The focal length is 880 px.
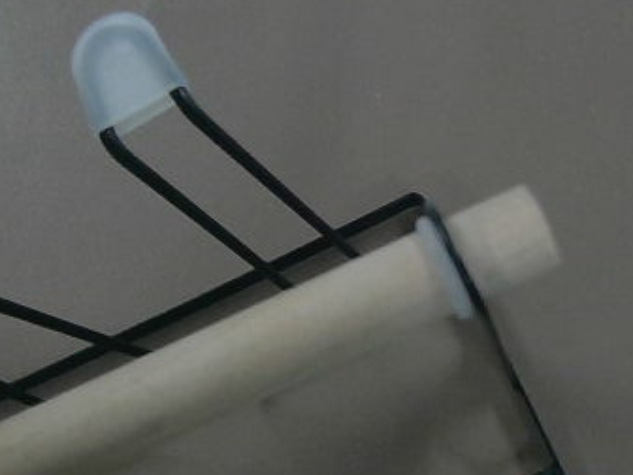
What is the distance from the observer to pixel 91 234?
34.9 centimetres

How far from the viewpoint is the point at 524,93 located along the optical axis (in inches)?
12.72

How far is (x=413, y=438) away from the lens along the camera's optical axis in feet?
0.985

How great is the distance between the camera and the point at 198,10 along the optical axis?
1.188ft

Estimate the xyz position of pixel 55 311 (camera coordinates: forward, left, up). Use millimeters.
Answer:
(345, 100, -29)

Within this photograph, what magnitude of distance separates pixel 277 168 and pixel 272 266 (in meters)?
0.038

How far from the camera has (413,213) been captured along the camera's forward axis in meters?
0.322

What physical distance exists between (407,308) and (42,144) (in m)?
0.267

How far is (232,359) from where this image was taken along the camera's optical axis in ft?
0.444

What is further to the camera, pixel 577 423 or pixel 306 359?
pixel 577 423

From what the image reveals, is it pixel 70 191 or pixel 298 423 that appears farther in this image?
pixel 70 191

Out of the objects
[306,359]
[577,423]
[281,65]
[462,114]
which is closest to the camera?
[306,359]

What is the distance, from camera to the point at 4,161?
0.366m

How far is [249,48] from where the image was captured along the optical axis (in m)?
0.353

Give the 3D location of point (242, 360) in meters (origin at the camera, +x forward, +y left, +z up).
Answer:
(0.135, 0.011, -0.019)

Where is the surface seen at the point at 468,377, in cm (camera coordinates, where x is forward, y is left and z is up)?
(30.1, -5.3, -4.9)

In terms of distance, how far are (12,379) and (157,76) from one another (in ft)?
0.678

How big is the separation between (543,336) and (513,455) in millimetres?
42

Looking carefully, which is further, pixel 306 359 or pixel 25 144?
pixel 25 144

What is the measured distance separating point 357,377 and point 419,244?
0.183m

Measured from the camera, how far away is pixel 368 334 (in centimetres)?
13.5

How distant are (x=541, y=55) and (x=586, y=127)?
0.033 metres

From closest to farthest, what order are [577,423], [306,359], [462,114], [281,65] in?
1. [306,359]
2. [577,423]
3. [462,114]
4. [281,65]
